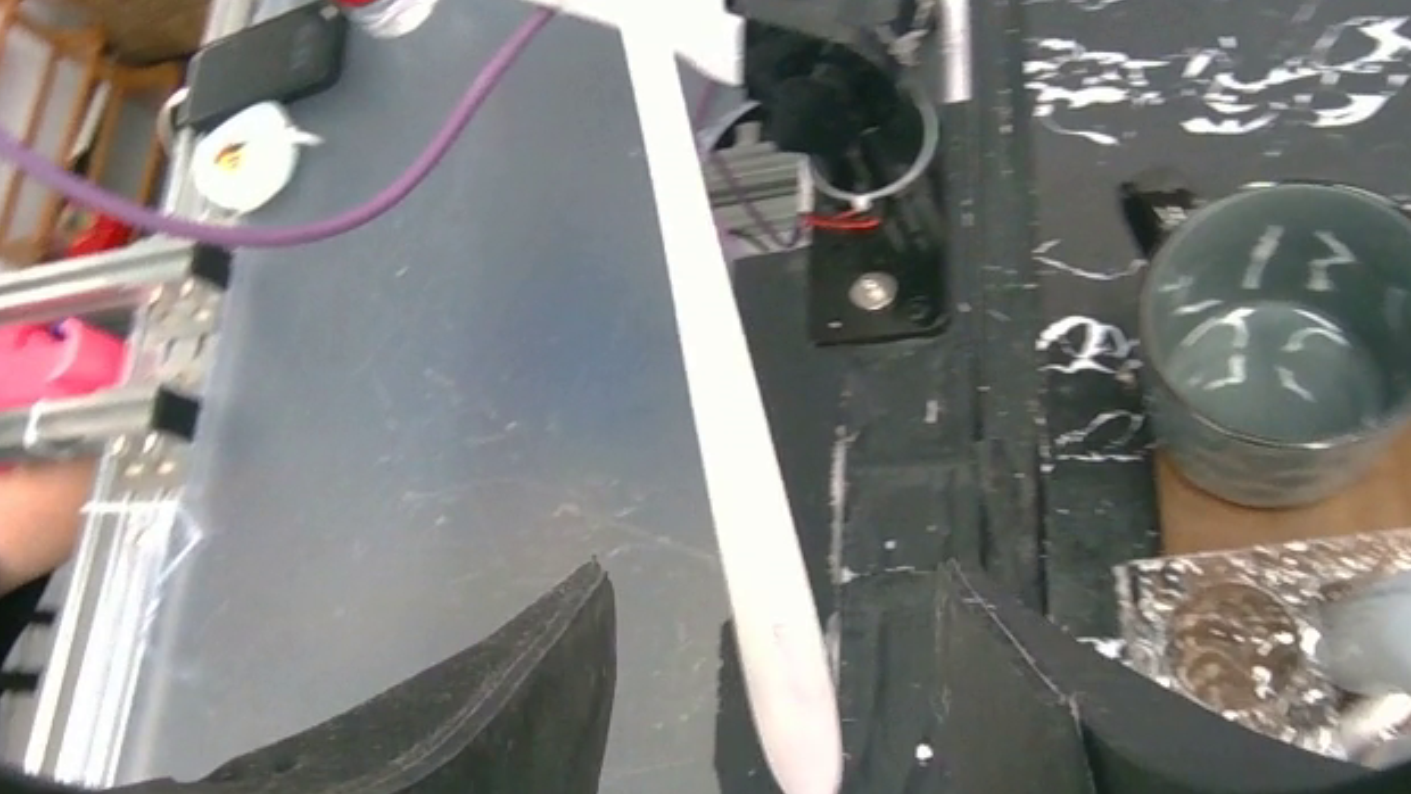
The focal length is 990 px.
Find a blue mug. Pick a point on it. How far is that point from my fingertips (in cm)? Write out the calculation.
Where the fingertips would meet: at (736, 570), depth ≈ 14.9 cm
Blue mug: at (1300, 305), depth ≈ 36.4 cm
Ahead = object depth - fingertip depth = 36.4 - 14.9 = 21.5 cm
Right of the fingertips ≈ 19.8 cm
Down from the fingertips ≈ -7.2 cm
Straight-line distance = √(ahead² + right² + down²) = √(21.5² + 19.8² + (-7.2)²) = 30.1 cm
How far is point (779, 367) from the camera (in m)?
0.489
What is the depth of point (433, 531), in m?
0.538
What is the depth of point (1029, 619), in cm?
11.4
